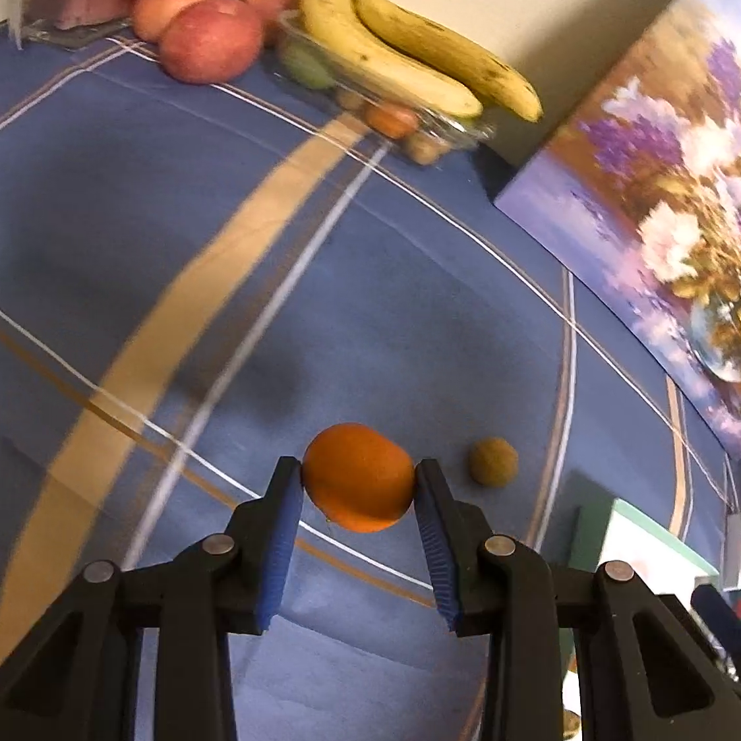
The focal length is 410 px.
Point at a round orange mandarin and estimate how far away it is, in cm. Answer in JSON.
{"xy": [358, 478], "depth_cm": 10.4}
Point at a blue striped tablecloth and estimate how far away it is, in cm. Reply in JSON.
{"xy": [18, 306], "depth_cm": 13.6}
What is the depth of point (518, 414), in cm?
23.2
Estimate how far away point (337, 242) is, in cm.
22.1
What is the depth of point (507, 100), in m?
0.247
